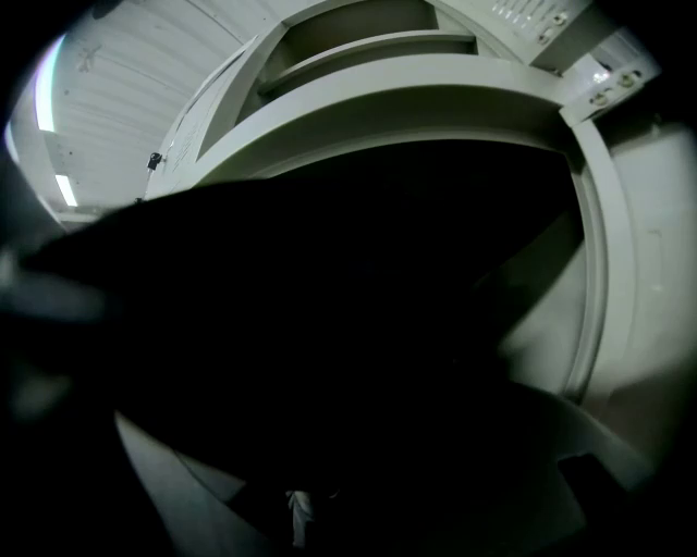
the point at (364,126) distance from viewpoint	60 millimeters
